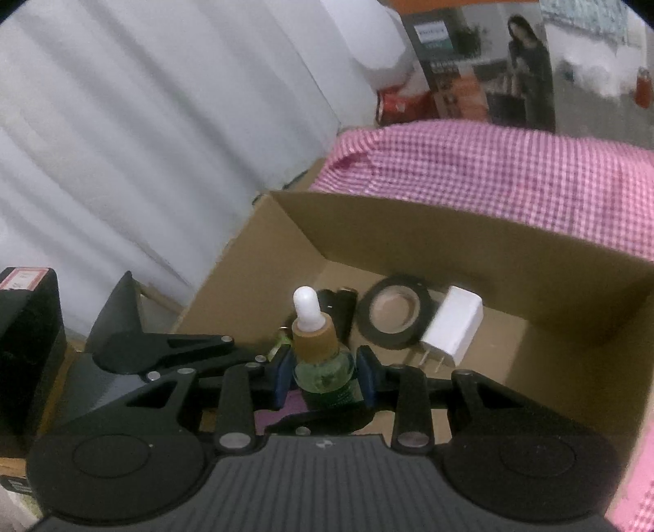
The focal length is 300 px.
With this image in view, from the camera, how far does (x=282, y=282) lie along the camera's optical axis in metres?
0.298

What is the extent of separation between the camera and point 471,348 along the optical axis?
8.70 inches

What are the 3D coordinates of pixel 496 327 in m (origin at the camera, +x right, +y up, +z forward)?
(0.135, -0.038, 0.218)

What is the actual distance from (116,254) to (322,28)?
113.9 centimetres

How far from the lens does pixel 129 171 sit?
2.729ft

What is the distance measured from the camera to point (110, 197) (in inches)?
31.48

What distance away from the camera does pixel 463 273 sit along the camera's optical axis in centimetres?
21.1

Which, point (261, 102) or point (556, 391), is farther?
point (261, 102)

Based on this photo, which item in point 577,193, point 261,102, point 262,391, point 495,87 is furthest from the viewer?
point 261,102

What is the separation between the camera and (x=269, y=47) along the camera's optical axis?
0.937m

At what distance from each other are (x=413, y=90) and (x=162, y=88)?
95.8cm

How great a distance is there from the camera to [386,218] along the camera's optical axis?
208 millimetres

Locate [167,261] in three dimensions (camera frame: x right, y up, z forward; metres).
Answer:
(-0.584, 0.067, 1.004)

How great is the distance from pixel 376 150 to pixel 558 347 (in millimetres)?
311

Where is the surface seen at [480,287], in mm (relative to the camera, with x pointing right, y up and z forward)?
(115, -5, 211)

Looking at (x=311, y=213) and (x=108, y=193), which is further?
(x=108, y=193)

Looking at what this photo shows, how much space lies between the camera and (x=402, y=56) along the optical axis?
3.903ft

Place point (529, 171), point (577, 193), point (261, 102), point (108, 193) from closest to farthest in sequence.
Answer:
point (577, 193) → point (529, 171) → point (108, 193) → point (261, 102)

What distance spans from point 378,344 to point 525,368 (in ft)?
0.408

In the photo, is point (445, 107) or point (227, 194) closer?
point (445, 107)

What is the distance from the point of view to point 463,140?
29.9cm

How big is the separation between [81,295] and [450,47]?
57.26 inches

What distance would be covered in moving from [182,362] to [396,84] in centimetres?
143.3
